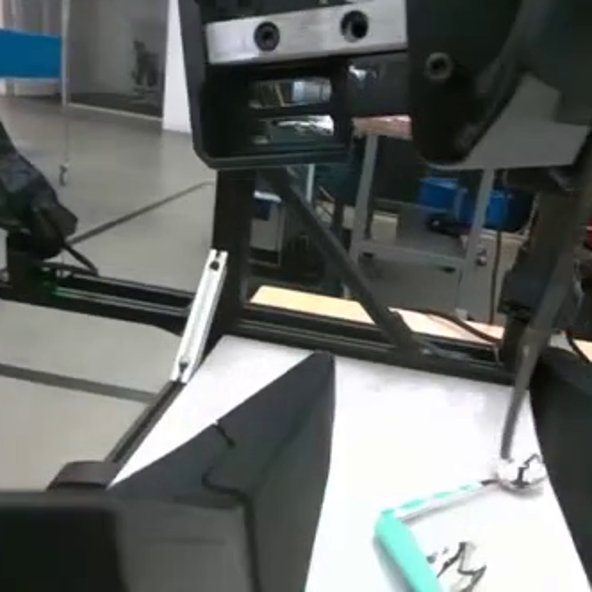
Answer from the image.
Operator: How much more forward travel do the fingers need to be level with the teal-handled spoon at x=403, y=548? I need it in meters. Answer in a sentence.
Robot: The forward offset of the teal-handled spoon at x=403, y=548 from the gripper's fingertips along the gripper's axis is 0.205 m.
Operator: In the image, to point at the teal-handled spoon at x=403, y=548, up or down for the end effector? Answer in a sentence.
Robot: In image space, the end effector points at the teal-handled spoon at x=403, y=548 after moving down.
